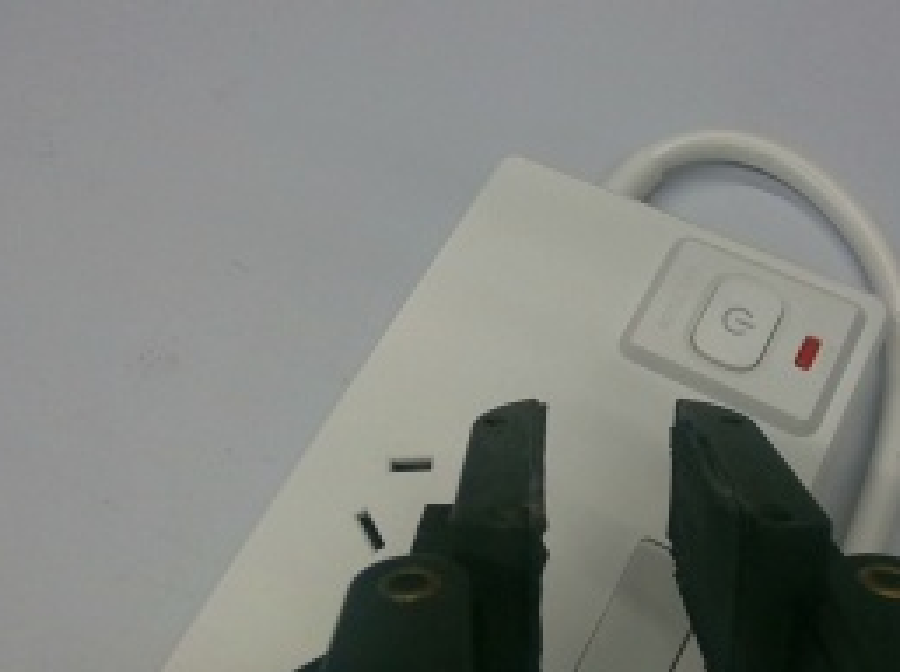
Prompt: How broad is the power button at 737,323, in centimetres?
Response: 1.2 cm

